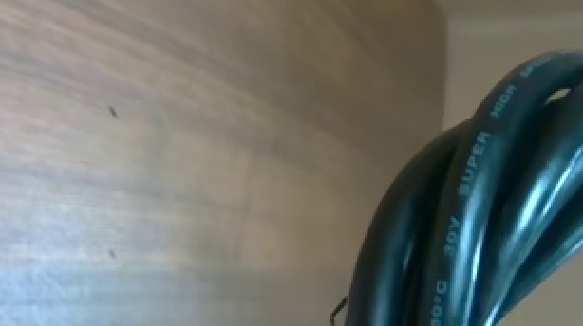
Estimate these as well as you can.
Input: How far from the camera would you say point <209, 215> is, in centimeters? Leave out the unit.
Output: 48.6
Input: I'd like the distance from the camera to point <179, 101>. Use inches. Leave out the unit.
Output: 18.1
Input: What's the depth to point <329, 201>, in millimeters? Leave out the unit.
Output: 638
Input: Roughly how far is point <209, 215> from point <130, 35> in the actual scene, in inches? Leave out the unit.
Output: 5.7
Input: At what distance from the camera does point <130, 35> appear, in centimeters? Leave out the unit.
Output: 42.3
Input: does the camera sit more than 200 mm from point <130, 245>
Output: Yes.
